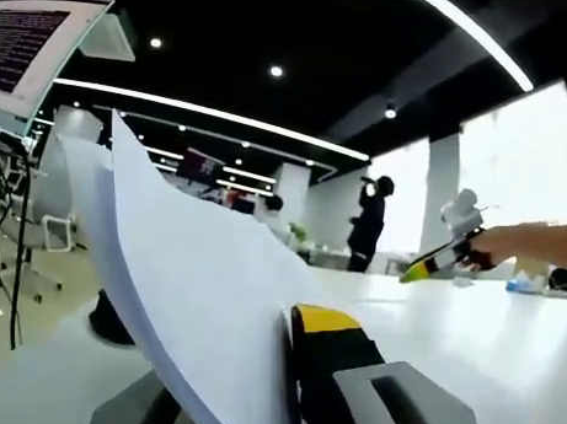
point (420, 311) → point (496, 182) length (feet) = 9
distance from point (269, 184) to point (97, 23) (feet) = 14
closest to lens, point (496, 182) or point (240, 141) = point (496, 182)
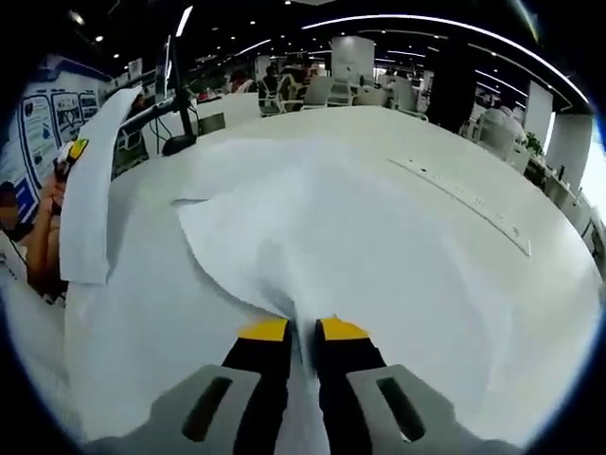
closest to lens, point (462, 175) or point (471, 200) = point (471, 200)
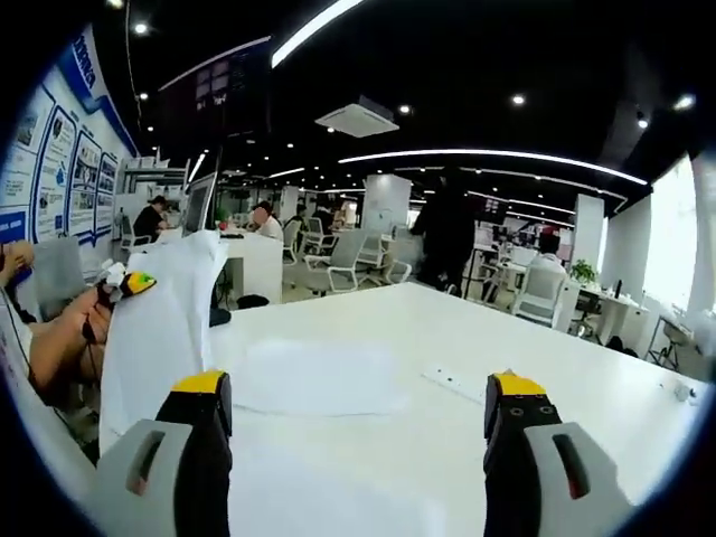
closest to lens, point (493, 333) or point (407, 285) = point (493, 333)
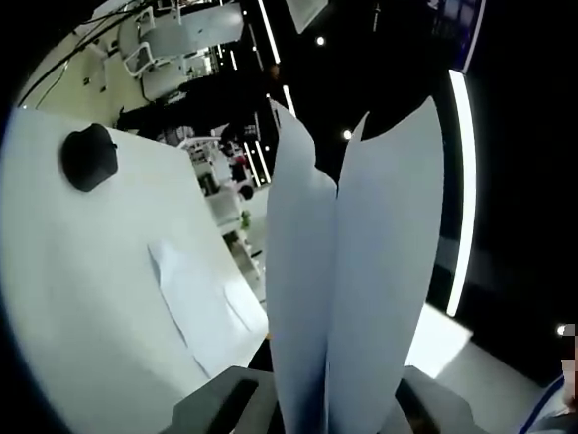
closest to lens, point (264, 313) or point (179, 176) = point (179, 176)
